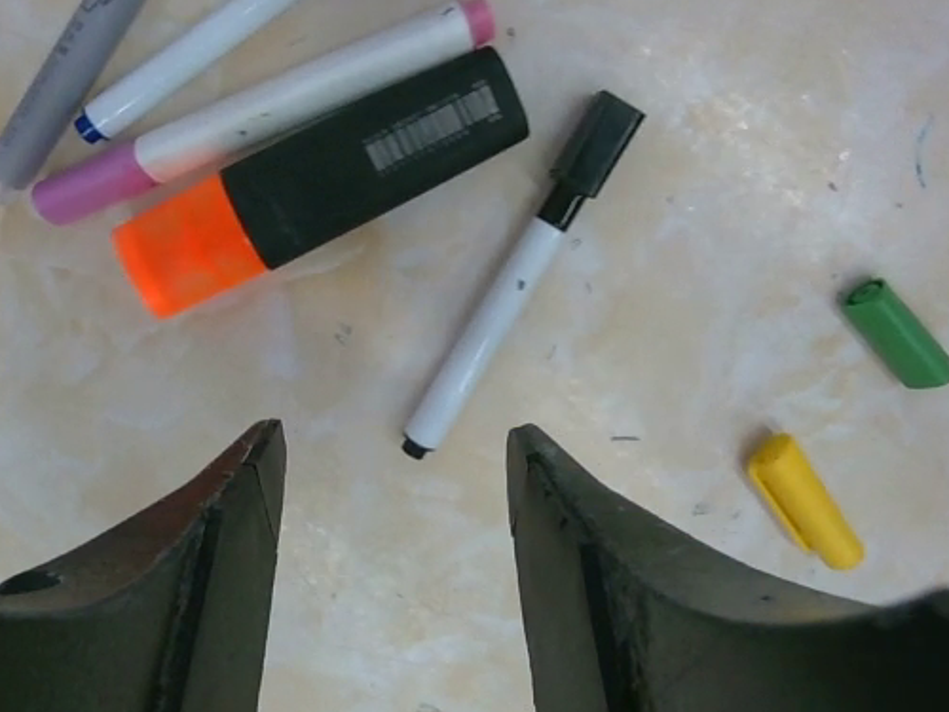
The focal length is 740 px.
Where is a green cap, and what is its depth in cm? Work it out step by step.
Location: (889, 325)
Opposite edges: (858, 289), (939, 387)
Size in pixels = √((939 - 858)² + (387 - 289)²) = 127 px
Actual size ≈ 3.3 cm
Distance from the camera = focal length × actual size / size in pixels = 740 × 3.3 / 127 = 19.2 cm
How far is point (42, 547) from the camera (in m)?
0.221
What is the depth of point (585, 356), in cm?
20.1
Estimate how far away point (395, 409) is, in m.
0.206
